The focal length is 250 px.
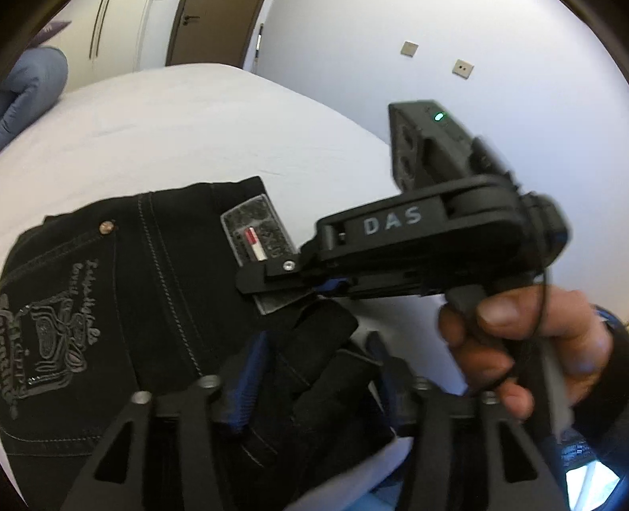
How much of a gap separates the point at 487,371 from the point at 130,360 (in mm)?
187

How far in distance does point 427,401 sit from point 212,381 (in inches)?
2.84

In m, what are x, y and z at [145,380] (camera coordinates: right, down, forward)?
(-0.092, 0.066, 0.100)

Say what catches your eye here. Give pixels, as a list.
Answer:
- pants [128, 299]

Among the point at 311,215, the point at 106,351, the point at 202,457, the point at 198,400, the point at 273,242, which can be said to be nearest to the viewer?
the point at 202,457

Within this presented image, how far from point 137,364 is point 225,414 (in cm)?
8.5

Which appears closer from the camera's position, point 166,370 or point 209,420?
point 209,420

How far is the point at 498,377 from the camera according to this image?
0.276ft

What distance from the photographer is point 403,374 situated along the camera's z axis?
0.279 feet

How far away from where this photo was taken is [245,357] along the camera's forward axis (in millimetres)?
91

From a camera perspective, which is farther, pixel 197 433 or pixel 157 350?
pixel 157 350

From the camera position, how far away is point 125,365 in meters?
0.099

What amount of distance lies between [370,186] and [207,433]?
33.9 centimetres

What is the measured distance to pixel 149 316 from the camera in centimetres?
12.6

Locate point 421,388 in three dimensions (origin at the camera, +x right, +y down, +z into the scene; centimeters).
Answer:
(3.8, 4.6, 7.3)

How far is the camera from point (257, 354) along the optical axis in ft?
0.311

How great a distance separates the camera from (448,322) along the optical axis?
0.112 meters

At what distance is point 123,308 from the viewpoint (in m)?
0.120
